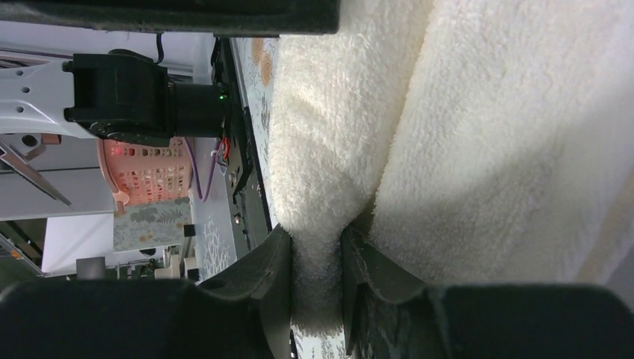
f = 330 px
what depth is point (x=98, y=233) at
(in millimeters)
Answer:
approx. 2704mm
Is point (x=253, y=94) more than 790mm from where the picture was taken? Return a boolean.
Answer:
false
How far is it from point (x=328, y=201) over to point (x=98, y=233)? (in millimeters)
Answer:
approx. 3220mm
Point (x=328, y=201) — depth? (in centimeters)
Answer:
approx. 11.6cm
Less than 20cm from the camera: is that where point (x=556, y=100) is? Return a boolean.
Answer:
true
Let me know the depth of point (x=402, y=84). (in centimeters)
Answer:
approx. 10.9cm
